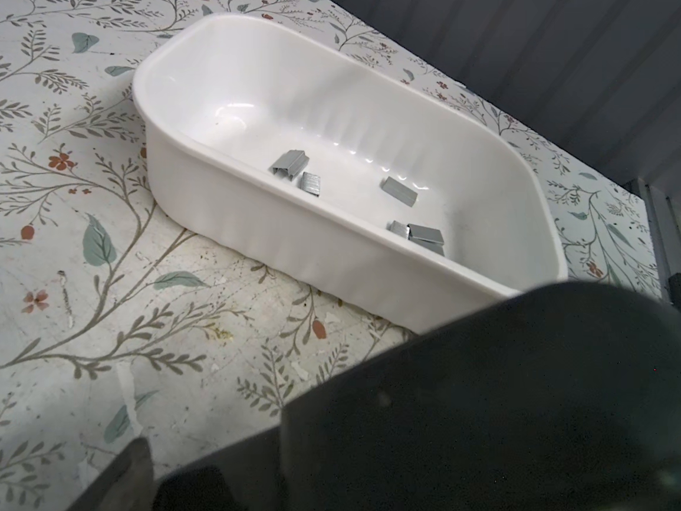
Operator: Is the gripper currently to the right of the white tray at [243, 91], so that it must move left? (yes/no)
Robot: yes
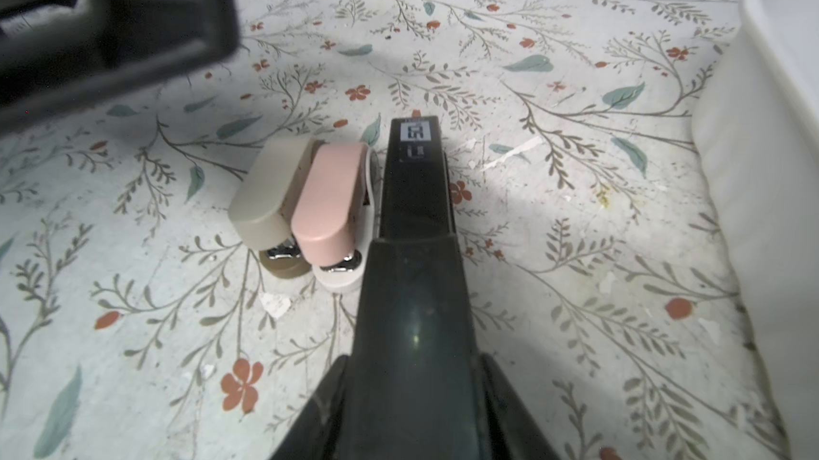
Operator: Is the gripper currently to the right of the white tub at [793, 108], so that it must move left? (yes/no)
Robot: no
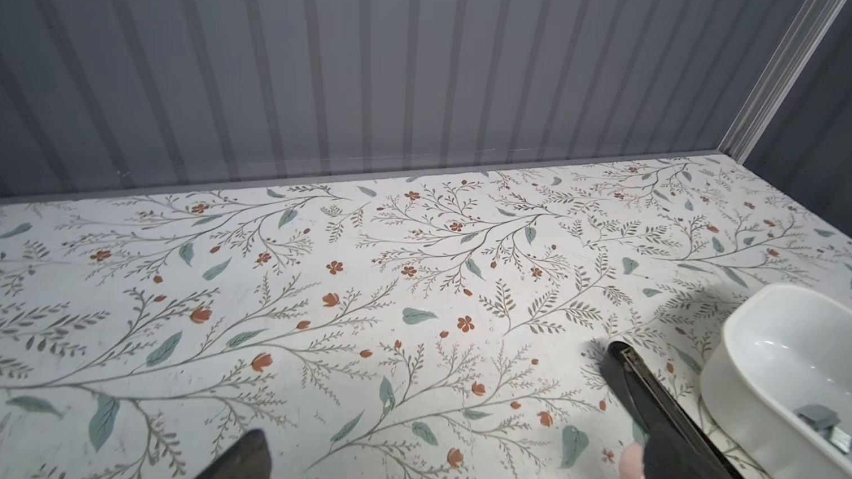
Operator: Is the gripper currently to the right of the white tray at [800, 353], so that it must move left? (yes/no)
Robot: no
